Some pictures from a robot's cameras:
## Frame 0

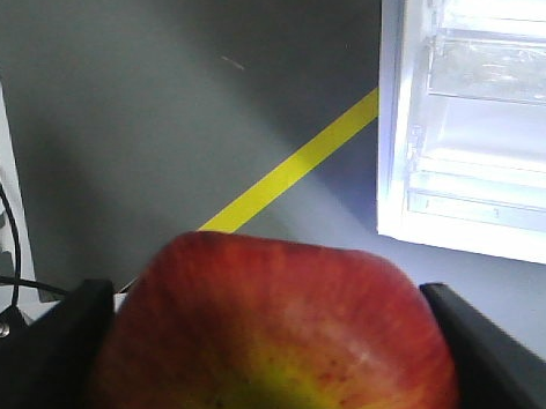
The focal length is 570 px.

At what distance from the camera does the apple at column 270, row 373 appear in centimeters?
8.8 centimetres
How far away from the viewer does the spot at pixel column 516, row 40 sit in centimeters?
40.0 centimetres
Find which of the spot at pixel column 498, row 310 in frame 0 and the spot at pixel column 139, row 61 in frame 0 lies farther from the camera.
The spot at pixel column 139, row 61 in frame 0
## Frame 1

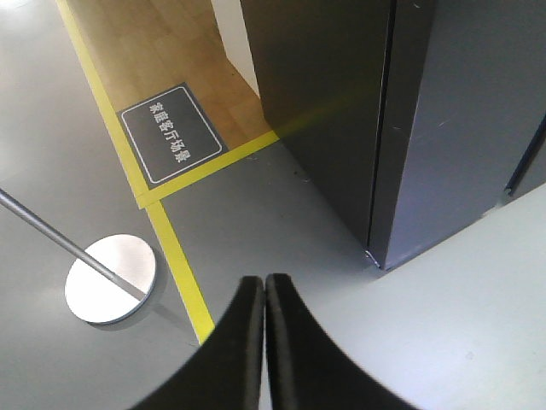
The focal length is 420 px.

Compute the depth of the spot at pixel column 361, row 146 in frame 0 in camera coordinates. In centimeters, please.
120.9 centimetres
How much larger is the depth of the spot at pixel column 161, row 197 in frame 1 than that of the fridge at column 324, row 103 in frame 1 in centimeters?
49.9 centimetres
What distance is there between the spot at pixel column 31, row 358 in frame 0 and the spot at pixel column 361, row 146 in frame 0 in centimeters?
115.4 centimetres
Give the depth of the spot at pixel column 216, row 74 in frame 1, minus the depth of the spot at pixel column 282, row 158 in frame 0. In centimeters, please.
46.9 centimetres
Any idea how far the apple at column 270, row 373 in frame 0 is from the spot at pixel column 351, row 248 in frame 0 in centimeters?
105.5 centimetres
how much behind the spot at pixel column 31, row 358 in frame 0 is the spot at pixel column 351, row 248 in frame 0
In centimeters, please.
104.4 centimetres
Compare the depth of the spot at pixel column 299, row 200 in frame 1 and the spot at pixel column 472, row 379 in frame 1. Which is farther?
The spot at pixel column 299, row 200 in frame 1
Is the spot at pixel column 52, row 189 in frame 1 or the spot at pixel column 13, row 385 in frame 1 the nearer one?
The spot at pixel column 13, row 385 in frame 1
